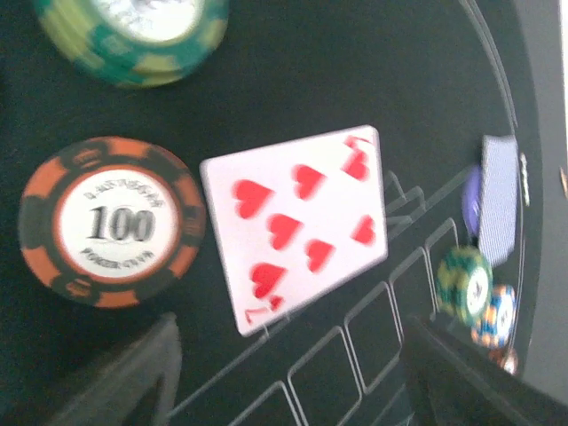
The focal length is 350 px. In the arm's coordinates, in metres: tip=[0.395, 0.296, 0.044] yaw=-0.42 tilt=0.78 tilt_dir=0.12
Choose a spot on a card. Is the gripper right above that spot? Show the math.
Card: at (296, 206)
Where the gripper would land: (236, 308)
Error right in the image ≈ 0.027 m
Error up in the image ≈ 0.034 m
Image right, in the arm's axes = (cos(yaw), sin(yaw)) = (cos(-0.42), sin(-0.42)) = (0.913, -0.408)
Image up, in the arm's axes = (-sin(yaw), cos(yaw)) = (0.408, 0.913)
Move = error right × image right + error up × image up = 0.027 × (0.913, -0.408) + 0.034 × (0.408, 0.913) = (0.039, 0.020) m
New position = tip + move = (0.395, 0.296) + (0.039, 0.020) = (0.434, 0.316) m
Distance to move = √(0.039² + 0.020²) = 0.044 m
Lined up (within 0.02 m)? 0.044 ≥ 0.02, so no
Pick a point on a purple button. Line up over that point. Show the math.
Purple button: at (472, 190)
Where the gripper would land: (236, 308)
Error right in the image ≈ 0.168 m
Error up in the image ≈ 0.038 m
Image right, in the arm's axes = (cos(yaw), sin(yaw)) = (cos(-0.42), sin(-0.42)) = (0.913, -0.408)
Image up, in the arm's axes = (-sin(yaw), cos(yaw)) = (0.408, 0.913)
Move = error right × image right + error up × image up = 0.168 × (0.913, -0.408) + 0.038 × (0.408, 0.913) = (0.169, -0.034) m
New position = tip + move = (0.395, 0.296) + (0.169, -0.034) = (0.564, 0.262) m
Distance to move = √(0.169² + (-0.034)²) = 0.172 m
Lined up to begin with (within 0.02 m)? 0.172 ≥ 0.02, so no
